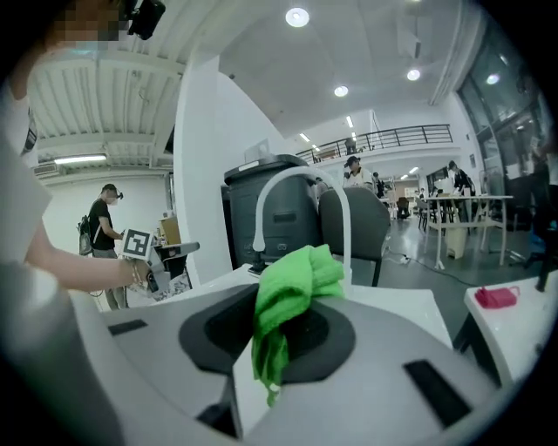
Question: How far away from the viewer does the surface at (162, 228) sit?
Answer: approximately 128 cm

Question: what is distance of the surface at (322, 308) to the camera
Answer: approximately 7 cm

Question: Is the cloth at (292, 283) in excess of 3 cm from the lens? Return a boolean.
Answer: true

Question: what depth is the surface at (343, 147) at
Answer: approximately 461 cm

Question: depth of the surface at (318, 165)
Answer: approximately 522 cm

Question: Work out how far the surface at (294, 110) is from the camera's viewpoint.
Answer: approximately 429 cm

